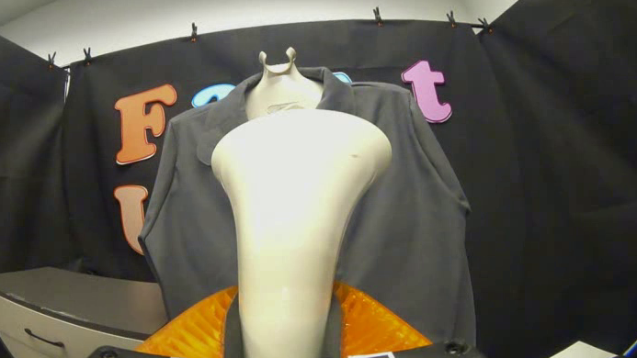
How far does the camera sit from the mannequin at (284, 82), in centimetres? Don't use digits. Forty-five centimetres
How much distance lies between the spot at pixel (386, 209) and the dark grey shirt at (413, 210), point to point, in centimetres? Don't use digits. Four centimetres
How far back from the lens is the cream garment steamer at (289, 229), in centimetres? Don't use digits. Eleven centimetres
